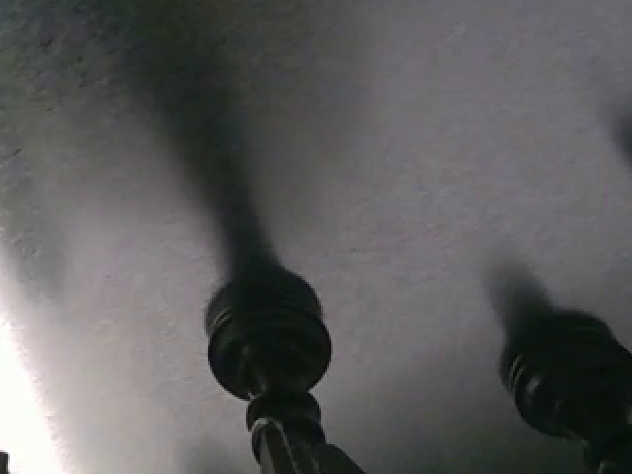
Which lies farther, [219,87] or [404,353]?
[404,353]

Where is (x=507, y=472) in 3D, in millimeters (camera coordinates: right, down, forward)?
(27, 34, 136)

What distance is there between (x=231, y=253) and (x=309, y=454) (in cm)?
2.9

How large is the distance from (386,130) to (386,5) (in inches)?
0.59

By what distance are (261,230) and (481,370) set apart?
0.126ft

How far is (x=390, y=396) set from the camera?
12.6 centimetres

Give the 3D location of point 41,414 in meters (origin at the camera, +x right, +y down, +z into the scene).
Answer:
(-0.038, 0.025, 0.118)

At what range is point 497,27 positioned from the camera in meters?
0.10

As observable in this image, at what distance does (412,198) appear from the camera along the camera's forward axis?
110mm

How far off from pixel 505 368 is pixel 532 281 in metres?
0.01

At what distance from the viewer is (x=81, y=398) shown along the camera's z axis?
11.7 cm

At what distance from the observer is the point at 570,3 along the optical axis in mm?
101

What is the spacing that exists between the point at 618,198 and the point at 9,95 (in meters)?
0.07

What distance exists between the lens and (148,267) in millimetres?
109

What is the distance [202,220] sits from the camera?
10.7cm

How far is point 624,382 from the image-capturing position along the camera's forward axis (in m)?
0.12

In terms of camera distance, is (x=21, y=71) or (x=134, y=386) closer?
(x=21, y=71)

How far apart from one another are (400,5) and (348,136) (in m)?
0.02

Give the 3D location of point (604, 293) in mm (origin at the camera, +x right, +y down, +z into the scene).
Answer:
(36, 7, 122)

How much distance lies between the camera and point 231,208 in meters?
0.11

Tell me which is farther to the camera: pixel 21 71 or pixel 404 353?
pixel 404 353
